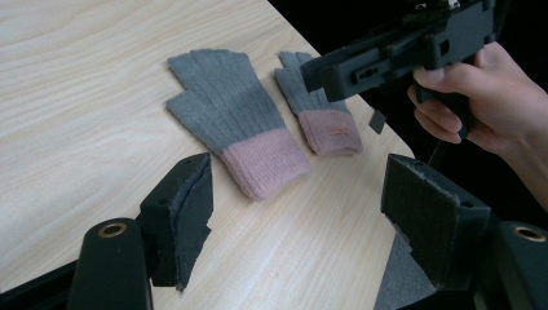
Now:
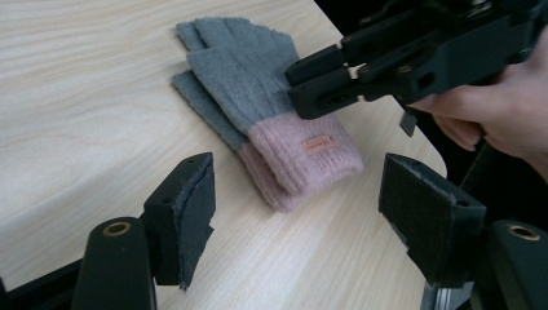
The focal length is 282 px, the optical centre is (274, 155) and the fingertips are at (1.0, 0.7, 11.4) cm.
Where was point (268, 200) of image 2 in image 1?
[245, 193]
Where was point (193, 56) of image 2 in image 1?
[182, 83]
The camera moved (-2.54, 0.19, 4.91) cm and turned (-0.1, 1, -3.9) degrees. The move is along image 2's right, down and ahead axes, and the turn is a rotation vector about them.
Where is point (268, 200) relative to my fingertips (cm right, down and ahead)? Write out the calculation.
Same point in image 1: (245, 193)
Lens distortion: small
With the camera's turn undone = (245, 193) rotated by (0.1, -1, 3.9) degrees = (238, 190)
Shift in x = 238 − 268 = -30 px
Pixels from centre = 238 − 274 = -36 px
Depth = (focal length × move right − pixels from centre × move ahead) / shift = (282 × (-2.54) − (-36) × 4.91) / (-30) = (-716.28 − (-176.76)) / (-30) = -539.52 / (-30) = 18.0 cm
Right of the camera = (x − centre x) × depth / focal length = (268 − 274) × 18.0 / 282 = -0.4 cm
Down from the camera = (y − centre y) × depth / focal length = (200 − 155) × 18.0 / 282 = 2.9 cm
From the fingertips = (right, down, depth) − fingertips = (-0.4, 2.9, 18.0) − (1.0, 0.7, 11.4) = (-1.4, 2.2, 6.6) cm
Between the fingers? no
